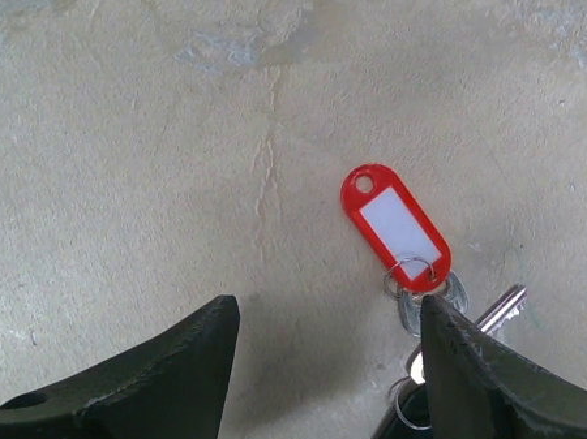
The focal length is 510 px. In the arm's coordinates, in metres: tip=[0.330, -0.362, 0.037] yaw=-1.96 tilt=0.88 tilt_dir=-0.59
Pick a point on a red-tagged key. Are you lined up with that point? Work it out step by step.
Red-tagged key: pixel (380, 205)
Spot straight below the gripper: (316, 300)
Gap right in the image ≈ 0.020 m
Gap up in the image ≈ 0.032 m
Image right, in the arm's axes = (cos(yaw), sin(yaw)) = (cos(-1.96), sin(-1.96)) = (-0.379, -0.925)
Image up, in the arm's axes = (-sin(yaw), cos(yaw)) = (0.925, -0.379)
Move = gap right * image right + gap up * image up = 0.020 * (-0.379, -0.925) + 0.032 * (0.925, -0.379) = (0.022, -0.031) m
Target = tip + move = (0.330, -0.362) + (0.022, -0.031) = (0.352, -0.393) m
Distance to move = sqrt(0.022^2 + (-0.031)^2) = 0.038 m
Lined up (within 0.02 m)? 0.038 >= 0.02, so no
